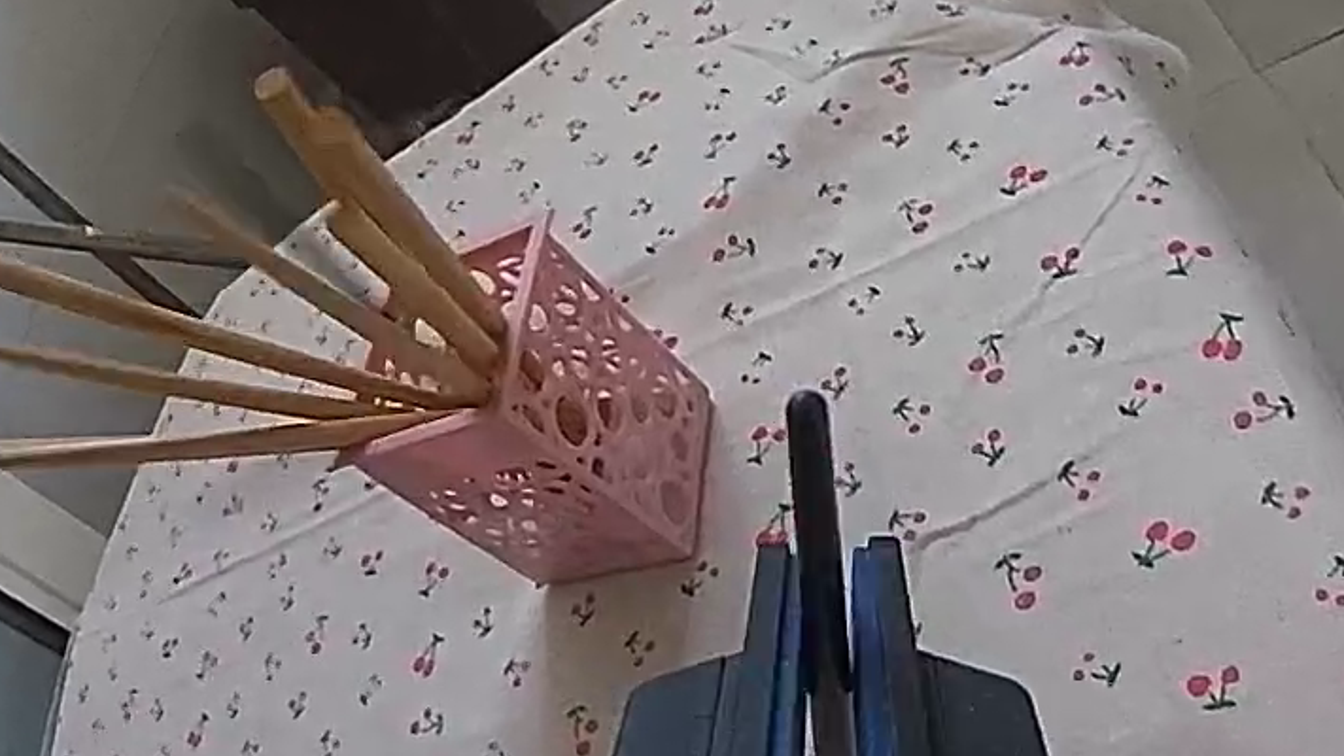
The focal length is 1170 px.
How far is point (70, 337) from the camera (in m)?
0.805
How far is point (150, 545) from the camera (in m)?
0.561
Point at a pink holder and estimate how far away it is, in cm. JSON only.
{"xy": [569, 477], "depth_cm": 34.2}
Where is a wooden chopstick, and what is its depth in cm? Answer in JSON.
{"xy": [445, 382], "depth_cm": 31.3}
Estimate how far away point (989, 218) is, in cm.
40.5
